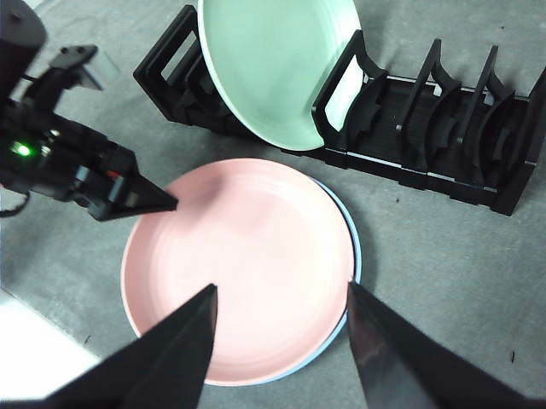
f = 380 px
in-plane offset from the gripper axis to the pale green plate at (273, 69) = left: 0.3 inches / up: 2.3 inches
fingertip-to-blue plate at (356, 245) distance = 8.4 inches
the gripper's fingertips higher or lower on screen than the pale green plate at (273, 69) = lower
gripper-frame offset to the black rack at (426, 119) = right: 5.5 inches / up: 0.5 inches / forward: 10.5 inches
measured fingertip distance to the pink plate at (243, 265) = 9.8 inches
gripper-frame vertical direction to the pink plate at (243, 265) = down
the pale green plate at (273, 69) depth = 14.5 inches
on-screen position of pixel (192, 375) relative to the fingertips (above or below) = below
